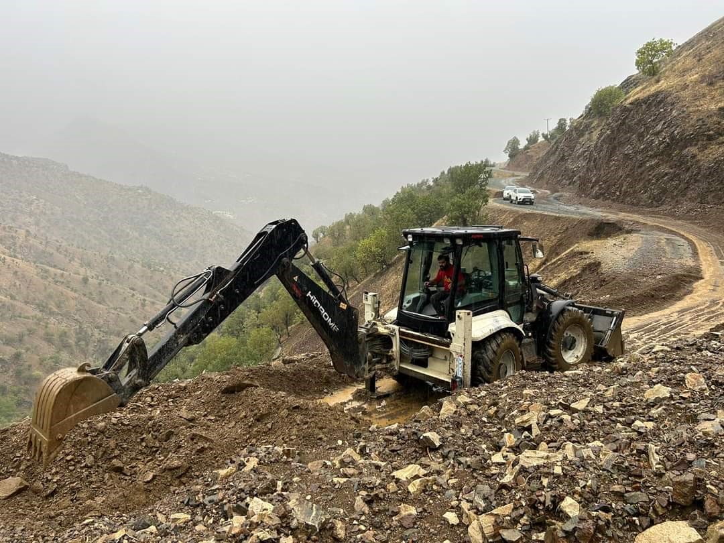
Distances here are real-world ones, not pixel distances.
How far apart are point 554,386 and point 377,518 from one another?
9.34 feet

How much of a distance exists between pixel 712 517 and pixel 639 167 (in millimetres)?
32259

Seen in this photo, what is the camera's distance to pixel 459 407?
195 inches

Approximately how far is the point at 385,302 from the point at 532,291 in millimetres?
22163

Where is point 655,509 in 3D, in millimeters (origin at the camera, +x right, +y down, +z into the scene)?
(1757, 1428, 2893)

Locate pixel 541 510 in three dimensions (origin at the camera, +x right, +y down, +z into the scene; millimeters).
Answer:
(1131, 1501, 3033)

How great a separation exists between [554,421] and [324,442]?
2323mm

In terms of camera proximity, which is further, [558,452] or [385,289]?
[385,289]

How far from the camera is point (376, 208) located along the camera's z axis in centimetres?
6612

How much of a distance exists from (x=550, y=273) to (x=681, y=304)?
693 centimetres

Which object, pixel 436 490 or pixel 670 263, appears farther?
pixel 670 263

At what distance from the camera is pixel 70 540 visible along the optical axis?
3.34 m

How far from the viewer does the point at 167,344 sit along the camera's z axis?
458cm

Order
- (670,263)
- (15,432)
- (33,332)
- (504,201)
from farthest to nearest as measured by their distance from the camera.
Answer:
(33,332) → (504,201) → (670,263) → (15,432)

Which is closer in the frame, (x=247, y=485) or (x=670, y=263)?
(x=247, y=485)

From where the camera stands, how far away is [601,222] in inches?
921

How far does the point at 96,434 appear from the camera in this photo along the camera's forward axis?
4.34 metres

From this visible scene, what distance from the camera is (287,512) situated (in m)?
3.25

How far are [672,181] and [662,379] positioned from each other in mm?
26736

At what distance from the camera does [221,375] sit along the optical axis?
7137 millimetres

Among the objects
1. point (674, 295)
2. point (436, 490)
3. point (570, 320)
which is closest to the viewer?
point (436, 490)

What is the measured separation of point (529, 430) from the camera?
4285mm

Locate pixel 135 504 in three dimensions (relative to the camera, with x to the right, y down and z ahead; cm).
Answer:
(-186, 191, 396)
